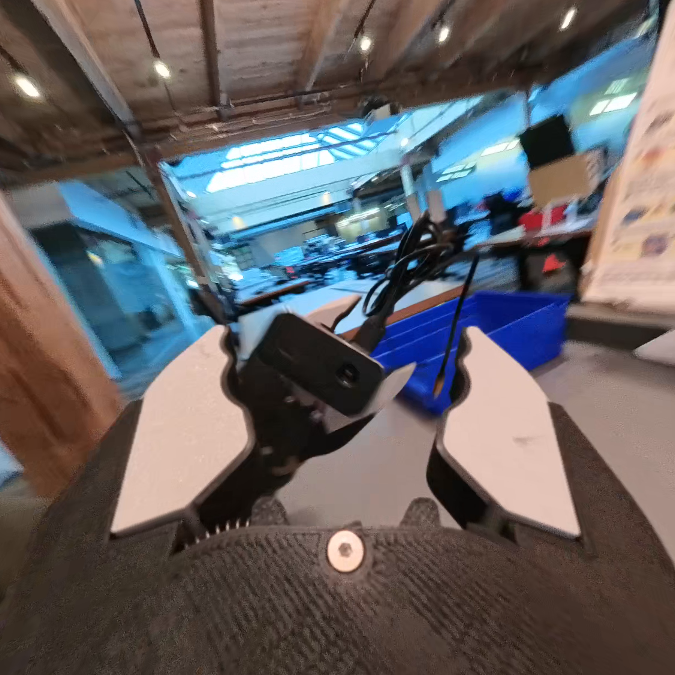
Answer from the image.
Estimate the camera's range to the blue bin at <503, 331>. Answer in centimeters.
roughly 44.6cm

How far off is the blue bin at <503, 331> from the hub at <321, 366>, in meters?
roughly 0.419m

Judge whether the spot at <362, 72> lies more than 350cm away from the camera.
yes

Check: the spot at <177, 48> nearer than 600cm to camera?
yes

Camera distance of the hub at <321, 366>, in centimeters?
roughly 11.5cm

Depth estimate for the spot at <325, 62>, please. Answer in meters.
roughly 4.417m

